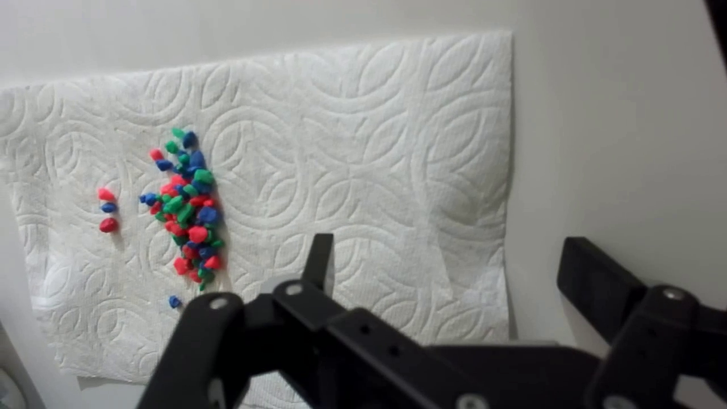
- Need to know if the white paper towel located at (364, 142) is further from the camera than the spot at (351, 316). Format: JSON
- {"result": true}
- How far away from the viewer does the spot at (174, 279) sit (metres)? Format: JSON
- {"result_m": 0.225}
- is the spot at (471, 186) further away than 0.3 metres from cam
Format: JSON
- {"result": false}
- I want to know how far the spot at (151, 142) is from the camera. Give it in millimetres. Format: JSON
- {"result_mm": 205}
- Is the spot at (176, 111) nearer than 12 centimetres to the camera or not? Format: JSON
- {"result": false}
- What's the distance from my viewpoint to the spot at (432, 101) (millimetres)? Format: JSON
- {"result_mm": 156}
